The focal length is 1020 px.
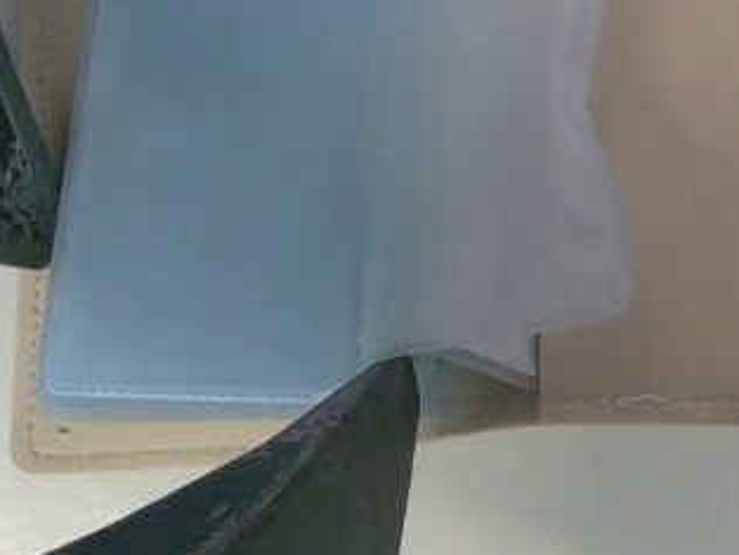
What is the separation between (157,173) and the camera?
0.188 m

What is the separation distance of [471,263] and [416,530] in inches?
2.89

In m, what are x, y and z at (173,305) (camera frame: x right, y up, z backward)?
(-0.031, -0.005, -0.184)

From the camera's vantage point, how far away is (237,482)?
10.2 cm

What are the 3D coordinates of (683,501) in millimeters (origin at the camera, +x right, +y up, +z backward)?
(63, -46, -200)

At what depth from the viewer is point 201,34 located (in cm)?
19.2

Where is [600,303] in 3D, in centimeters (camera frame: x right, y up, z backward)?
(3.4, -0.4, -14.8)

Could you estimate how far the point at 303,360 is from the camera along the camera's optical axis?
177 millimetres

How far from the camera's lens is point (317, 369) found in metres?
0.176

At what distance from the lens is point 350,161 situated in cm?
18.3

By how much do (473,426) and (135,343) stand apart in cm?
6.0

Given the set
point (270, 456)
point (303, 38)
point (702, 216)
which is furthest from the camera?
point (303, 38)

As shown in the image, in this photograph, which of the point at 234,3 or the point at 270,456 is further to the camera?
the point at 234,3

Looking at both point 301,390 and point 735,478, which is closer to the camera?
point 301,390

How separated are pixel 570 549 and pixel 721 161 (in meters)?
0.085

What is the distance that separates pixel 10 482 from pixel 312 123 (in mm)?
85

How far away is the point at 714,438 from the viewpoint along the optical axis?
0.200 meters

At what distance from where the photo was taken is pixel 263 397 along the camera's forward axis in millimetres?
178

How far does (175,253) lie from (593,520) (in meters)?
0.094

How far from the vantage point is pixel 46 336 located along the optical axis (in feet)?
0.617

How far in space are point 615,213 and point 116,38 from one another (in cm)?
9.6

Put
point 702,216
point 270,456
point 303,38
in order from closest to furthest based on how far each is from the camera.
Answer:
point 270,456, point 702,216, point 303,38

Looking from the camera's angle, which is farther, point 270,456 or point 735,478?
point 735,478
